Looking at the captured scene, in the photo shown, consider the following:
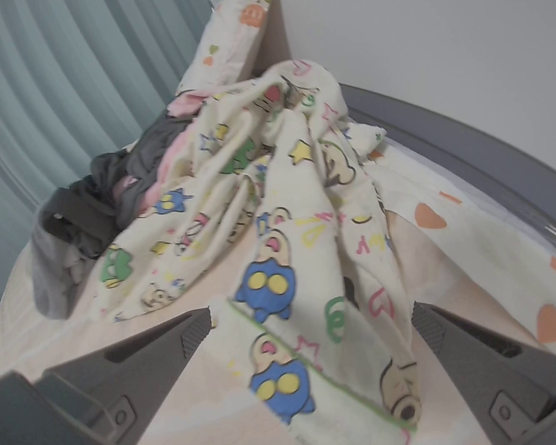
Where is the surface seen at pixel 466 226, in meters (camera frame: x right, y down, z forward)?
(0.131, 0.006, 0.117)

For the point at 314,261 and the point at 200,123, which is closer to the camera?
the point at 314,261

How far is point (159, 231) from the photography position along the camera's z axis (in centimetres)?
21.0

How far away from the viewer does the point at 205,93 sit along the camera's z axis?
0.961 ft

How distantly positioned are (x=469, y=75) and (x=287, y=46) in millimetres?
390

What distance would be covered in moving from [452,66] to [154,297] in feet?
1.145

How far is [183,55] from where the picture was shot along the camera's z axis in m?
1.048

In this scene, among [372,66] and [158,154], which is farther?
[158,154]

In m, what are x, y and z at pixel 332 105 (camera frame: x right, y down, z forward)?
(0.052, -0.115, 0.189)

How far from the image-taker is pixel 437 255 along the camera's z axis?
0.121 metres

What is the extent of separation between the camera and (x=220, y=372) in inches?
5.41

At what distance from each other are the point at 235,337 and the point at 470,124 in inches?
10.33

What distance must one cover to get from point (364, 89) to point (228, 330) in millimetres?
324

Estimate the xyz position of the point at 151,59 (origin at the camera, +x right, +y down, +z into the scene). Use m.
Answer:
(-0.780, -0.922, 0.972)

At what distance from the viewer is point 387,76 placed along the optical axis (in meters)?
0.199

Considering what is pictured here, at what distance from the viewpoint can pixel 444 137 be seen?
0.170 meters

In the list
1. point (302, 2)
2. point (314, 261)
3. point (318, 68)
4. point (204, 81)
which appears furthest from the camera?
point (204, 81)

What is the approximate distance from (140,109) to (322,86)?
1374mm

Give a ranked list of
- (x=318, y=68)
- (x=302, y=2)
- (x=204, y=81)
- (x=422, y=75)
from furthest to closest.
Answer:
1. (x=204, y=81)
2. (x=302, y=2)
3. (x=318, y=68)
4. (x=422, y=75)

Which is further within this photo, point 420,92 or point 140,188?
point 140,188

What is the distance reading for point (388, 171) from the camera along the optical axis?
0.566 ft

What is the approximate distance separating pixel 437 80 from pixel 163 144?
34.6 centimetres

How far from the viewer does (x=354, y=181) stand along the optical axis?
16.4 cm
